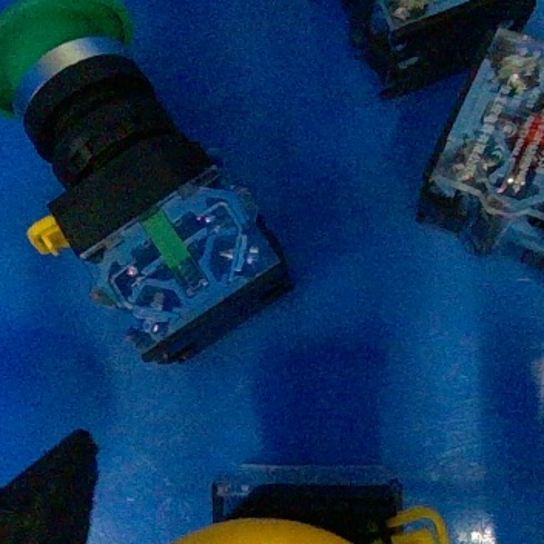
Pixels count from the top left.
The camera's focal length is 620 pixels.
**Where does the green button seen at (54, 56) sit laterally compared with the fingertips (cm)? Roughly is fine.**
left by 5

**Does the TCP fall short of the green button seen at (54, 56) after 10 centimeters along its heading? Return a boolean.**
false

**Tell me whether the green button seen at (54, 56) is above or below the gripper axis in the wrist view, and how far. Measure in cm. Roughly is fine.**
up by 5

